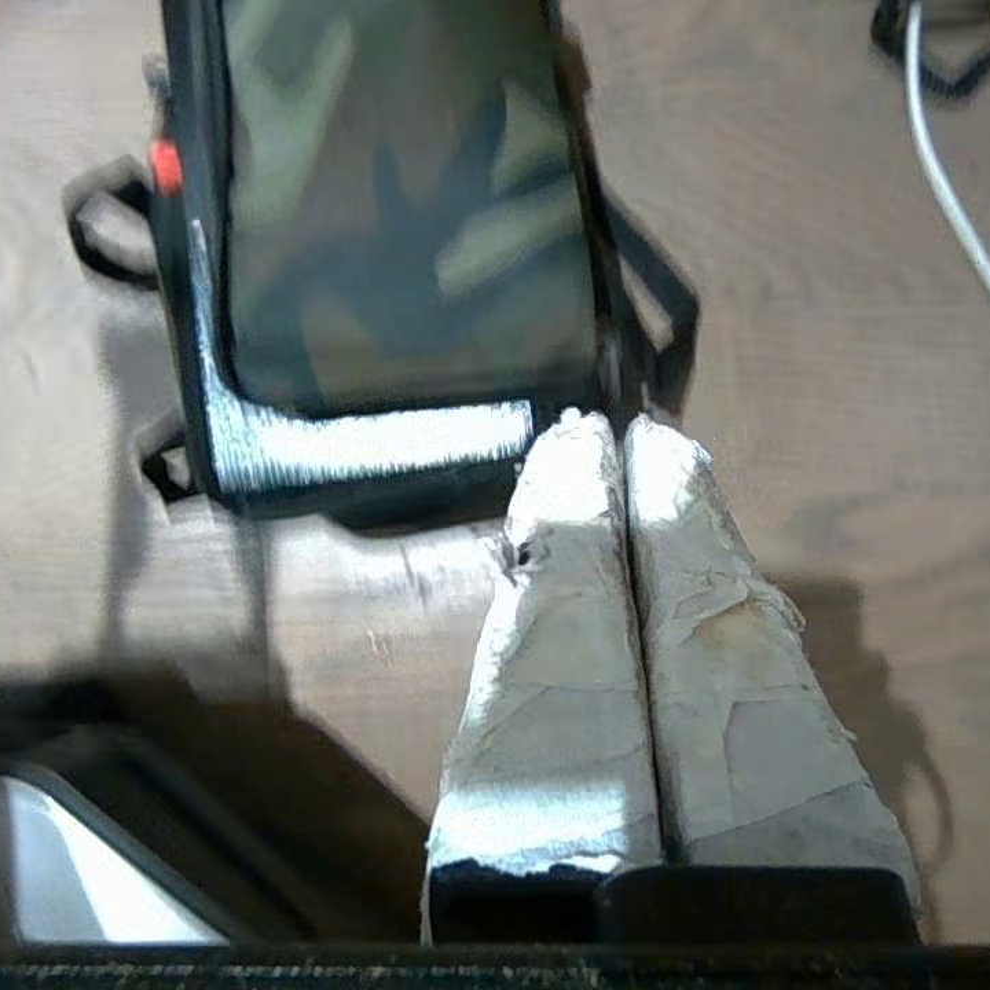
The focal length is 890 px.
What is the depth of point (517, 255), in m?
0.424
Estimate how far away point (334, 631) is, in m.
0.601
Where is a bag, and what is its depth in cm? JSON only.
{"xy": [393, 238], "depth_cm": 42.1}
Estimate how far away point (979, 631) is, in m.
0.586
